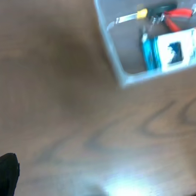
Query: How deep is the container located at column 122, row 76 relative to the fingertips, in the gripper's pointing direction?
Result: Around 21.7 cm forward.
